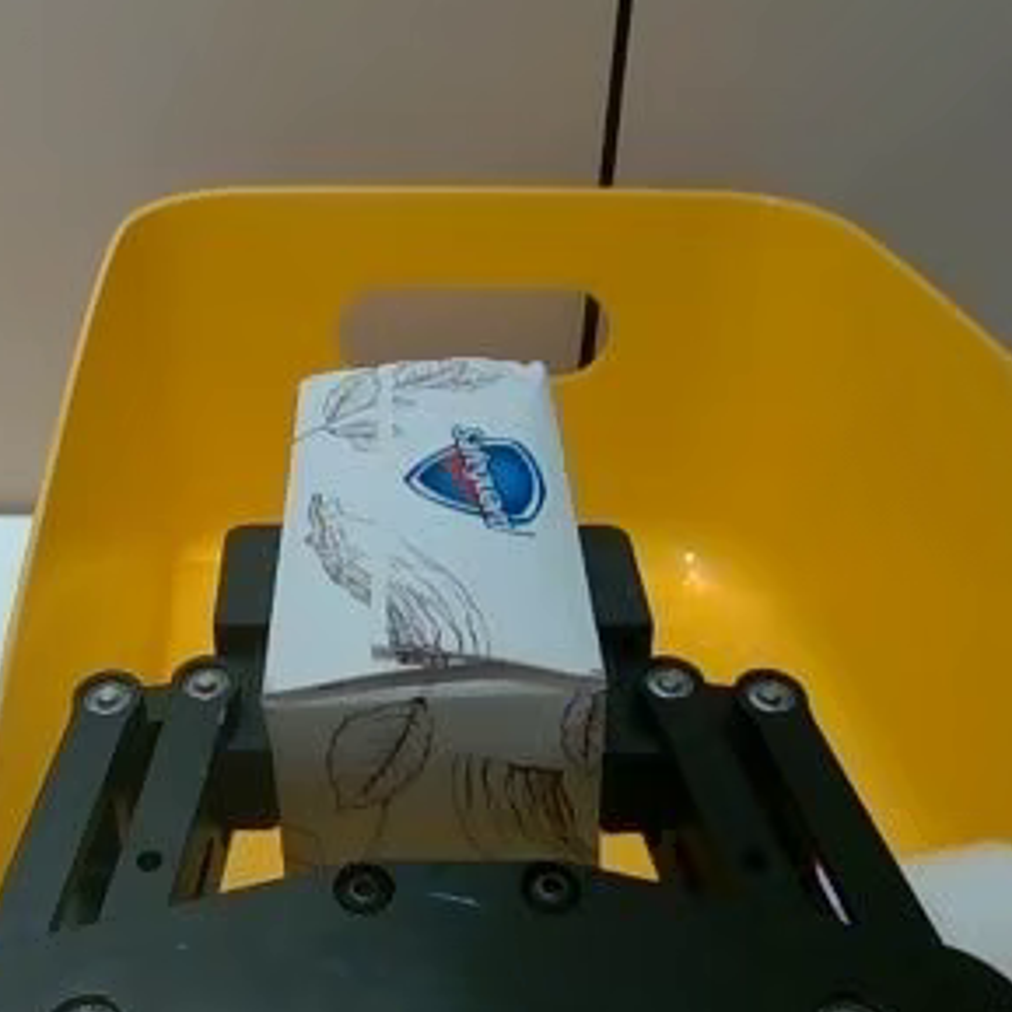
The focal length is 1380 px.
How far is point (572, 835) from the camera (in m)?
0.149
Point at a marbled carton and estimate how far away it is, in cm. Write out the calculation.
Position in the image: (432, 579)
Edge pixels: (270, 612), (588, 608)
Size in the image = sqrt((588 - 270)^2 + (612 - 608)^2) = 318 px
Actual size ≈ 3.5 cm
Depth = focal length * actual size / size in the image = 1380 * 3.5 / 318 = 15.2 cm
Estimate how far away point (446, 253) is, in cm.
38.8
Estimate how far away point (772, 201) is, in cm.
39.0
